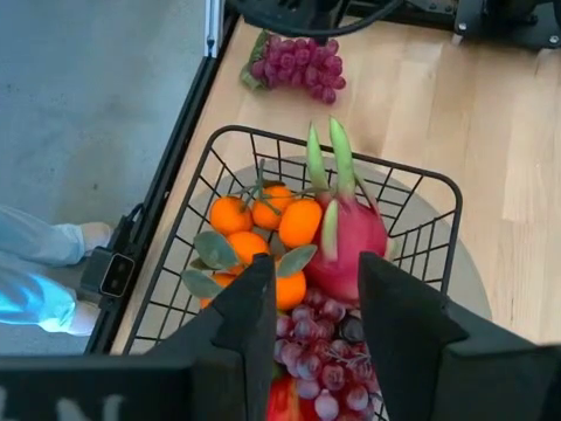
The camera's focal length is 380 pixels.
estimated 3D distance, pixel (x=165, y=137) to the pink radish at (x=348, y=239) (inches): 48
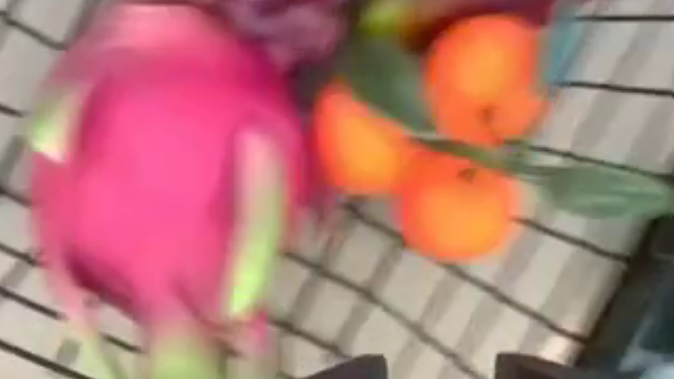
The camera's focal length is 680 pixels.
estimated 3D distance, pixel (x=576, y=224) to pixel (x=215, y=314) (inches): 8
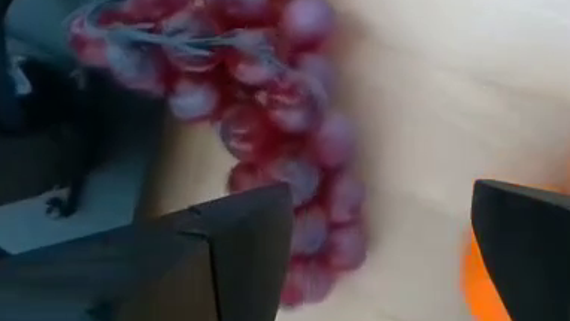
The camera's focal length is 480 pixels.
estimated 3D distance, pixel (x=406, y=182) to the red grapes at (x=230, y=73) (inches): 3
